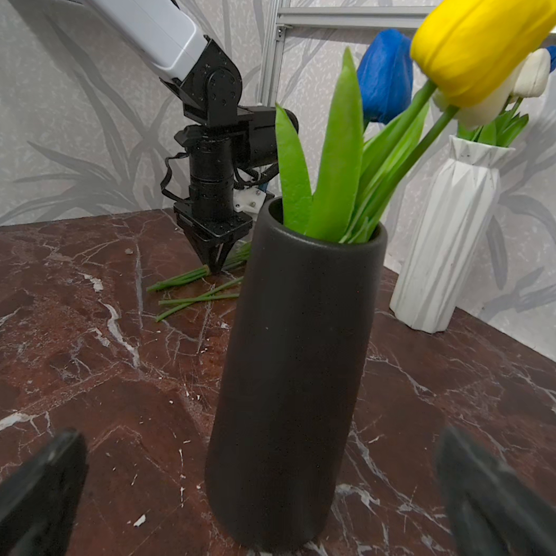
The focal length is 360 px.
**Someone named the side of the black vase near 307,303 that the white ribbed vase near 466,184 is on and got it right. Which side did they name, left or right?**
right

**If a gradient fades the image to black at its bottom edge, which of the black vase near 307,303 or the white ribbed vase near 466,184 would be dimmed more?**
the black vase

